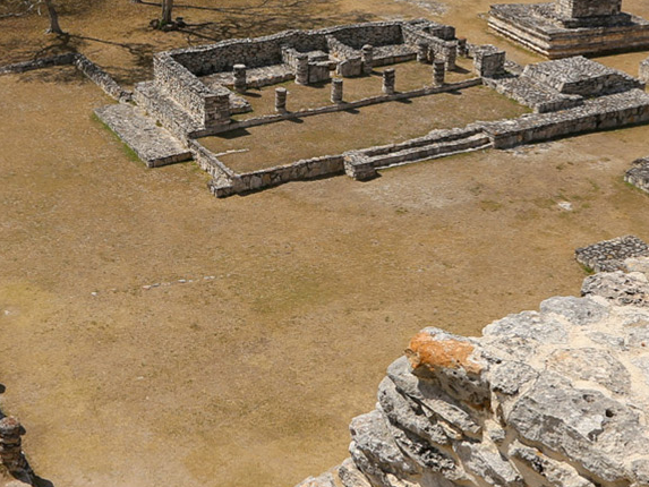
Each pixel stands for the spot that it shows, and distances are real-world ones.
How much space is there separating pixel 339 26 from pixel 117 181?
9968mm

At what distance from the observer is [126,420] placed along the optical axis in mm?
12521

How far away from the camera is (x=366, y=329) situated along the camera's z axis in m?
14.4

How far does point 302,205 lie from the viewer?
17994 millimetres

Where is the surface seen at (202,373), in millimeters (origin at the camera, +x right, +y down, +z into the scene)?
(-1750, 1779, 13442)

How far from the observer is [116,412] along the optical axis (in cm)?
1266

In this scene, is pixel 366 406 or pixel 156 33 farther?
pixel 156 33

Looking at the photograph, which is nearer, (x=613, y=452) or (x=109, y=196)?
(x=613, y=452)

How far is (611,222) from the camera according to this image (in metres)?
17.6

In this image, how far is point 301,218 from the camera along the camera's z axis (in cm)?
1754

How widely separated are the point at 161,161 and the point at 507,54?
37.2 feet

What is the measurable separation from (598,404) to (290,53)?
65.0 ft

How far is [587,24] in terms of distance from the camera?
87.1ft

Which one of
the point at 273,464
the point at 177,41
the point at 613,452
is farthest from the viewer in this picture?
the point at 177,41

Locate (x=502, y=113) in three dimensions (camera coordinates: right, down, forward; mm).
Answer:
(3965, -3001, 22033)

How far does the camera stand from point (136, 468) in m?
11.8

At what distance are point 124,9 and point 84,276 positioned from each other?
16296mm

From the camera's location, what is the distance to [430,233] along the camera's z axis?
17073mm

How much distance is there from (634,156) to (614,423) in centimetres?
1626

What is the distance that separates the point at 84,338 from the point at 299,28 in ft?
51.6

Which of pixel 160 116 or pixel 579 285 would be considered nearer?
pixel 579 285

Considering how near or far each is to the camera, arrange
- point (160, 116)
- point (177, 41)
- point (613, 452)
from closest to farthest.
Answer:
point (613, 452) < point (160, 116) < point (177, 41)

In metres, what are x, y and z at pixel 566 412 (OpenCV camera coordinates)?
(1.19, 0.83, 5.04)
